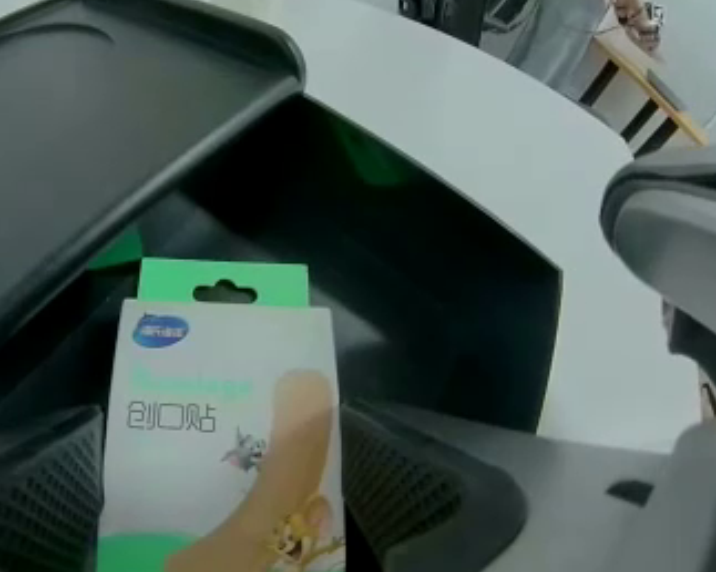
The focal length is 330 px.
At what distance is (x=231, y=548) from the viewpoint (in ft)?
0.24

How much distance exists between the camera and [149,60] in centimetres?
8.7

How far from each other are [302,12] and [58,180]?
1.178 ft

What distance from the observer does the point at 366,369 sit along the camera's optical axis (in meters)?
0.14

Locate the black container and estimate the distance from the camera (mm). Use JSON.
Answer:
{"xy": [455, 298], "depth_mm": 157}

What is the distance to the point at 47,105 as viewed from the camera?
0.07 metres

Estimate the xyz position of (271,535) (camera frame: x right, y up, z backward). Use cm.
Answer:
(-2.0, -7.5, -8.8)

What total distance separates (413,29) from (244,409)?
1.460ft

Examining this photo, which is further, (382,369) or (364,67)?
(364,67)

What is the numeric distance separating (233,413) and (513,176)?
10.15 inches

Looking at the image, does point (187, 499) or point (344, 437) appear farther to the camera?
point (344, 437)

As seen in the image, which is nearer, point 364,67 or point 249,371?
point 249,371

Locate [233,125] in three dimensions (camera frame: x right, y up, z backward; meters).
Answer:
(-0.034, 0.048, -0.087)

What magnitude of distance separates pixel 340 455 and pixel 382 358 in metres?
0.05

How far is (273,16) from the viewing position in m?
0.25

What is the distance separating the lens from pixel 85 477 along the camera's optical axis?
5.8 centimetres

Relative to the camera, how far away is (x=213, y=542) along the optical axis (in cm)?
7.6

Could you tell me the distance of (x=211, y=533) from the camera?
0.277 feet
